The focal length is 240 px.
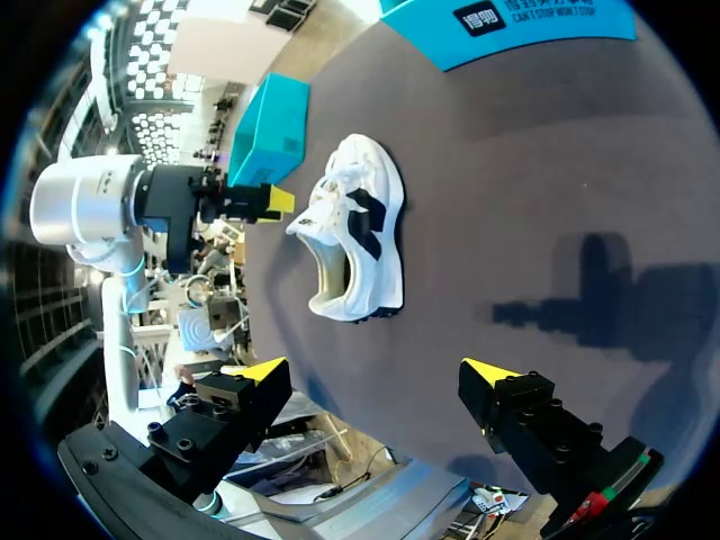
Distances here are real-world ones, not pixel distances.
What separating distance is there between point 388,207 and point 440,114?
162 millimetres

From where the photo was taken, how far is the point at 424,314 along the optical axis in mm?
317

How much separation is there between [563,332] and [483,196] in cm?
18.0

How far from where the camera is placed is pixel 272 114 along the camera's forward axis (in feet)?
1.513

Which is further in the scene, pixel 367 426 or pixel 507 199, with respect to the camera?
pixel 367 426

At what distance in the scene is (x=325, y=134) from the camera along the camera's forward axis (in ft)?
1.535

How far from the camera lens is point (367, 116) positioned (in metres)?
0.372

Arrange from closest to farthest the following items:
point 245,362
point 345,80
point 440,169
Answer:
point 440,169, point 345,80, point 245,362

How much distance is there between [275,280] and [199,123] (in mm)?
8927

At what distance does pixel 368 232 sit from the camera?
0.295 metres

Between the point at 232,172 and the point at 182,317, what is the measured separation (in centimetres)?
282.6

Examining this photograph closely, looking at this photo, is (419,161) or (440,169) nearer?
(440,169)

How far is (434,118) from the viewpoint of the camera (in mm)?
279

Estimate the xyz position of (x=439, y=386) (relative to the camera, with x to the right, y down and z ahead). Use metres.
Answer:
(0.090, 0.156, 0.302)

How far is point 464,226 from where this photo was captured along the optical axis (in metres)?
0.269

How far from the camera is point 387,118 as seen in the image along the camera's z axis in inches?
13.37

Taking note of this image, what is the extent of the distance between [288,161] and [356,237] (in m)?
0.406

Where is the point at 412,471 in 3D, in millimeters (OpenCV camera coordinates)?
(114, 610, 546)

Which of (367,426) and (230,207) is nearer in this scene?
(230,207)

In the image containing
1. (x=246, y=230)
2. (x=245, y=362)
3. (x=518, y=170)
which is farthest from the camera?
(x=245, y=362)

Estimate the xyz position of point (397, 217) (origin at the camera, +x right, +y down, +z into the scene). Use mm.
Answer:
(32, -86, 339)

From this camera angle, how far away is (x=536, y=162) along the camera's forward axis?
0.196 meters

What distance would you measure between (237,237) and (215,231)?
1.315 feet
